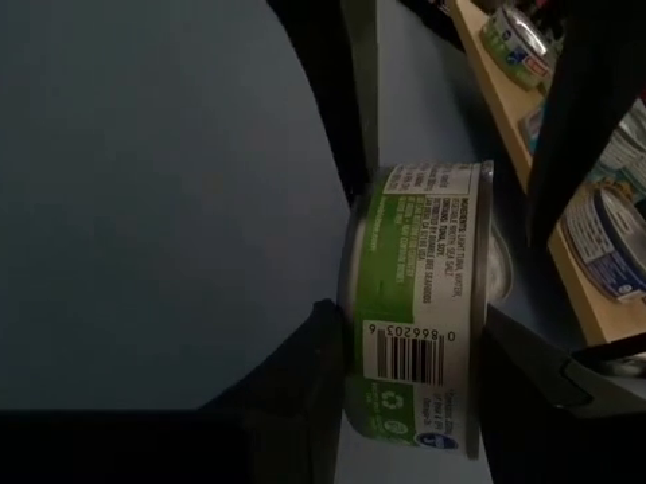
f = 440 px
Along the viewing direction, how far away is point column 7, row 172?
15.8cm
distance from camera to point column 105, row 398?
14.1cm
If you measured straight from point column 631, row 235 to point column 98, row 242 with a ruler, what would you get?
32.2cm
